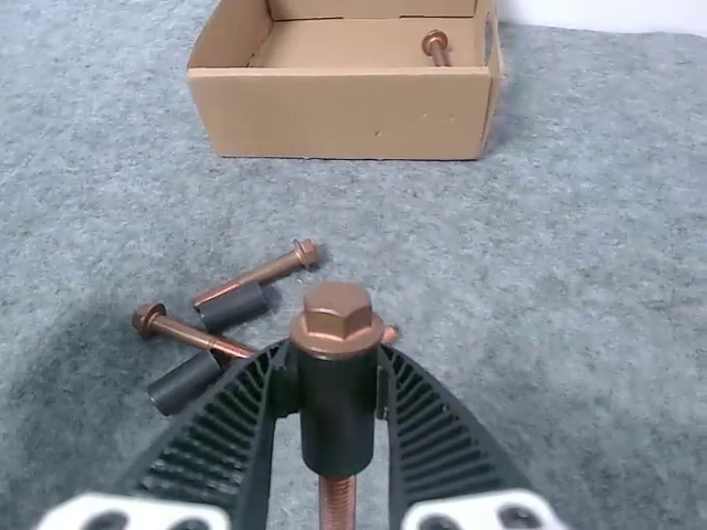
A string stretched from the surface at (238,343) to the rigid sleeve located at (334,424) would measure 6.0in.
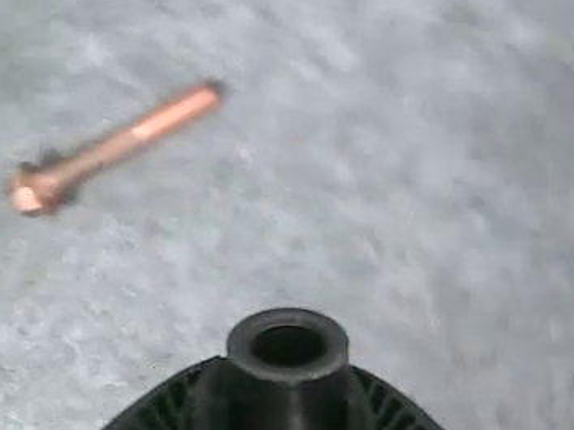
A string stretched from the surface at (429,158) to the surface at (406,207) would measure 0.7in.
